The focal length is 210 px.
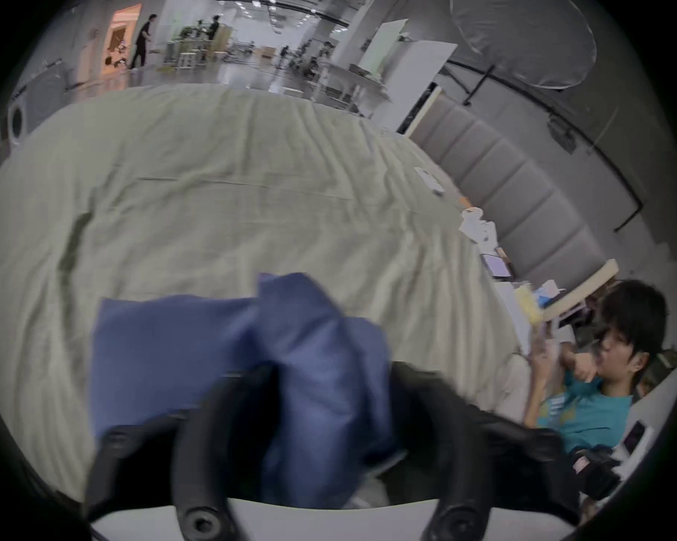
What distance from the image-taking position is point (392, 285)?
30.6 centimetres

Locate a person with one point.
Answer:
(594, 401)

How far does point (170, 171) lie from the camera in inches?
8.74

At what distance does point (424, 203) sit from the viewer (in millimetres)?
575

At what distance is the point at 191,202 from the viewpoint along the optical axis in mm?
216

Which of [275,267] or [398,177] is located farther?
[398,177]

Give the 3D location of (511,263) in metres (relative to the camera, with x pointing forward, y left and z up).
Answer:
(0.645, -0.671, 0.028)

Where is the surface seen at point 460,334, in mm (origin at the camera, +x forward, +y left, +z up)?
(323, -215, -112)

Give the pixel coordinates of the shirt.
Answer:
[304, 350]

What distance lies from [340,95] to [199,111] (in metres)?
4.742

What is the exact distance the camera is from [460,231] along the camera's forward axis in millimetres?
608

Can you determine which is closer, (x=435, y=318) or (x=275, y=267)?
(x=275, y=267)

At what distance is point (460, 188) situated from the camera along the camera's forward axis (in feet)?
2.695

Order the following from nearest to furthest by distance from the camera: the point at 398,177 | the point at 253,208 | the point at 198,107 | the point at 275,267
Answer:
the point at 275,267 → the point at 253,208 → the point at 198,107 → the point at 398,177

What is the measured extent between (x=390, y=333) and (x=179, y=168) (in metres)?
0.383

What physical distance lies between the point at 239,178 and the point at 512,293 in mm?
810

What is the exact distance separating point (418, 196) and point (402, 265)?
347mm

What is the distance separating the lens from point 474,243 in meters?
0.625

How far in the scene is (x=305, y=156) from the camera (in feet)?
1.340
